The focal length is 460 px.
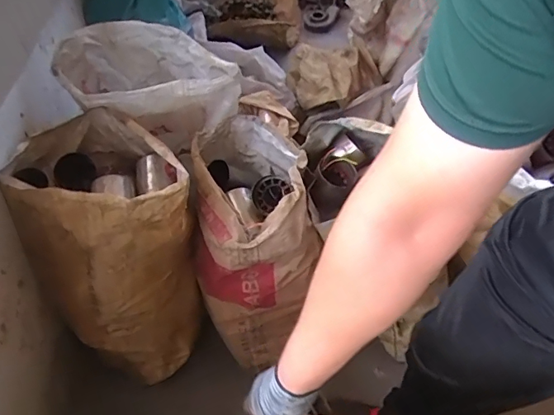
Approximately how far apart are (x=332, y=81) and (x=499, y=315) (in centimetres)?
104.6

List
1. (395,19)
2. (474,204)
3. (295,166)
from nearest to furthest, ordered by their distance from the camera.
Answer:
(474,204)
(295,166)
(395,19)

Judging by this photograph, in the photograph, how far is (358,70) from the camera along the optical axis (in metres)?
1.723

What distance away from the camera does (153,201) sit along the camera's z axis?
0.845 metres

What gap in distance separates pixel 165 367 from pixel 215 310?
250mm

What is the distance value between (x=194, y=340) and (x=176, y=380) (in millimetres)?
113

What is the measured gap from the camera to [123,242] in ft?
2.899

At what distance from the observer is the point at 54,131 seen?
40.57 inches

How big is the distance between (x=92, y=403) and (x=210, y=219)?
554 millimetres

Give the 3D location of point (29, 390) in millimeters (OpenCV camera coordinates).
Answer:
(-560, 415, 1004)

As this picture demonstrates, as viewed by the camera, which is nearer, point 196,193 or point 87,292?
point 87,292

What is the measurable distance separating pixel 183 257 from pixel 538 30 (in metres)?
0.902

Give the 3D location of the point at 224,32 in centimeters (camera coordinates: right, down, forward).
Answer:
(-24.0, -79.8, 209.7)

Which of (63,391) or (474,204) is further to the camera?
(63,391)

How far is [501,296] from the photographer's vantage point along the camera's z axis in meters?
0.664

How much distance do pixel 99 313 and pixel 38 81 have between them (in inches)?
23.34

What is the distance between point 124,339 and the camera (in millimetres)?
1103

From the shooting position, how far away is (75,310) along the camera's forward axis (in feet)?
3.224

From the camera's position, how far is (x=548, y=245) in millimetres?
593

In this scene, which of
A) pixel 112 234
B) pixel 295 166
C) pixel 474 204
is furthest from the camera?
pixel 295 166

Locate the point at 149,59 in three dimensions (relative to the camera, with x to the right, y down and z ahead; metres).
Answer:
(-0.340, -0.392, 1.201)

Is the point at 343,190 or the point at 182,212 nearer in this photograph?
the point at 182,212

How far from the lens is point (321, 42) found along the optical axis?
231.7 centimetres
